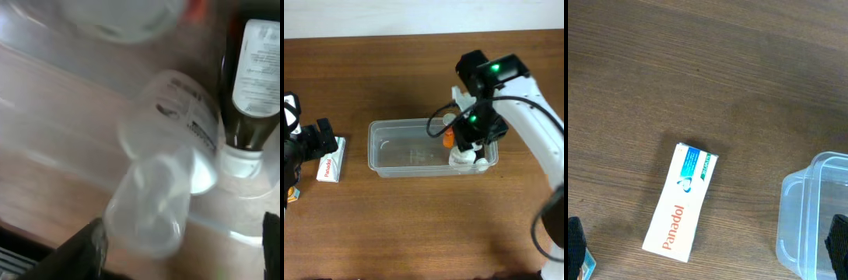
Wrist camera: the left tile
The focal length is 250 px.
Taken left-right from the claw, the white label at [262, 78] is located 0.054m right.
Along where the gripper points, the separation between its tips and the white label at [262, 78] is 0.087m.
